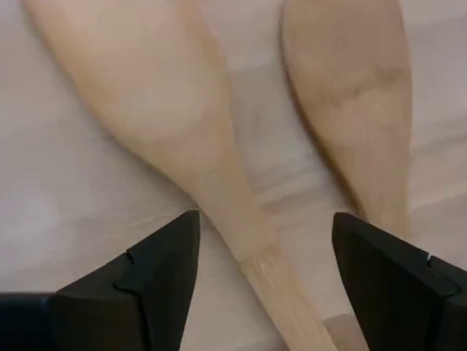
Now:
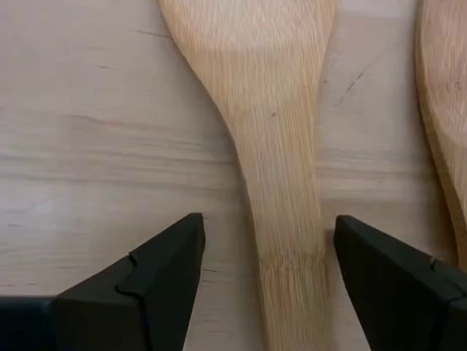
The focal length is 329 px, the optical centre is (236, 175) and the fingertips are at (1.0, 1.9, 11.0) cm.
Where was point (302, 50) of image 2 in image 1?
[215, 116]
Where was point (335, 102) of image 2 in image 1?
[250, 142]
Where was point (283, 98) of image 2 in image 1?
[214, 155]
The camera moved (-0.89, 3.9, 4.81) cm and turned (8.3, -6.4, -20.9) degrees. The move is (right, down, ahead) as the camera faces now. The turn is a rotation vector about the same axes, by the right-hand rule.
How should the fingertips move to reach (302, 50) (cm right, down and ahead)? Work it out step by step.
Match in image 1: (215, 116)
Lens distortion: small
Without the rotation = (215, 116) rotated by (-8.3, 6.4, 20.9) degrees = (265, 166)
Disparity in y = 166 - 50 = 116 px
Pixels from centre = 166 - 175 = -9 px
Depth = (focal length * move down - pixels from centre * move ahead) / disparity = (329 * 3.9 - (-9) * 4.81) / 116 = (1283.1 - (-43.29)) / 116 = 1326.39 / 116 = 11.4 cm
Right of the camera = (x - centre x) * depth / focal length = (302 - 236) * 11.4 / 329 = 2.3 cm
Down from the camera = (y - centre y) * depth / focal length = (50 - 175) * 11.4 / 329 = -4.3 cm
From the fingertips = (right, down, depth) - fingertips = (2.3, -4.3, 11.4) - (1.0, 1.9, 11.0) = (1.3, -6.2, 0.4) cm
Between the fingers? no
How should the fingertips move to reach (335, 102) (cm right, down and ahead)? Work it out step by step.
Match in image 1: (250, 142)
Lens distortion: small
Without the rotation = (250, 142) rotated by (-8.3, 6.4, 20.9) degrees = (289, 203)
Disparity in y = 203 - 102 = 101 px
Pixels from centre = 203 - 175 = 28 px
Depth = (focal length * move down - pixels from centre * move ahead) / disparity = (329 * 3.9 - 28 * 4.81) / 101 = (1283.1 - 134.68) / 101 = 1148.42 / 101 = 11.4 cm
Right of the camera = (x - centre x) * depth / focal length = (335 - 236) * 11.4 / 329 = 3.4 cm
Down from the camera = (y - centre y) * depth / focal length = (102 - 175) * 11.4 / 329 = -2.5 cm
From the fingertips = (right, down, depth) - fingertips = (3.4, -2.5, 11.4) - (1.0, 1.9, 11.0) = (2.4, -4.4, 0.4) cm
Between the fingers? no
